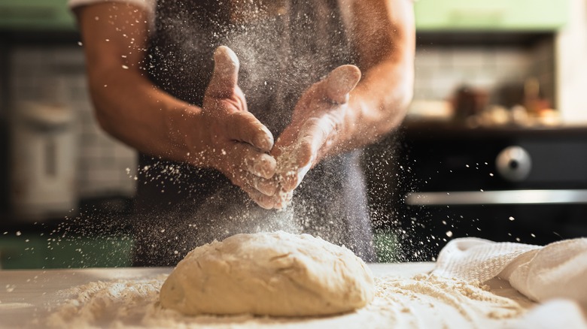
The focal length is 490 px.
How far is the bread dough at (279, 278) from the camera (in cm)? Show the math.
Endpoints: (161, 285), (374, 284)
Actual size ~ 30.0 cm
Size in pixels = sqrt((374 - 161)**2 + (285 - 284)**2) = 213 px
Depth = focal length * actual size / size in pixels = 490 * 30.0 / 213 = 69.0 cm
